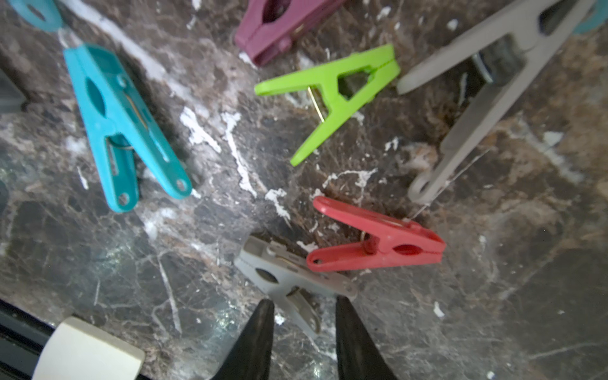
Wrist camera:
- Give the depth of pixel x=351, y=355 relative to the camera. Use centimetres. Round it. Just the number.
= 7
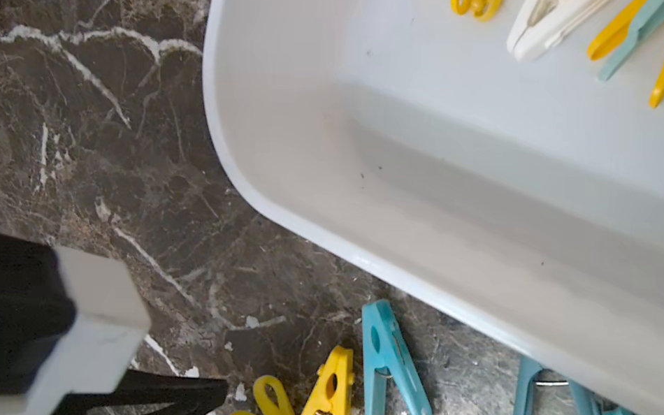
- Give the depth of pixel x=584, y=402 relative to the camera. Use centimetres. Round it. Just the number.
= 15
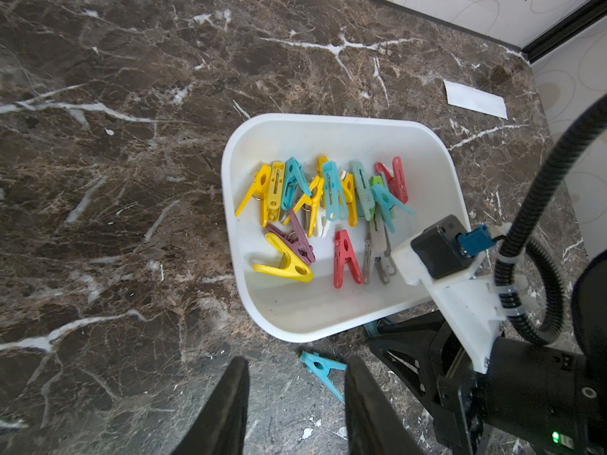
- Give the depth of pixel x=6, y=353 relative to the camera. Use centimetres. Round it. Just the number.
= 16
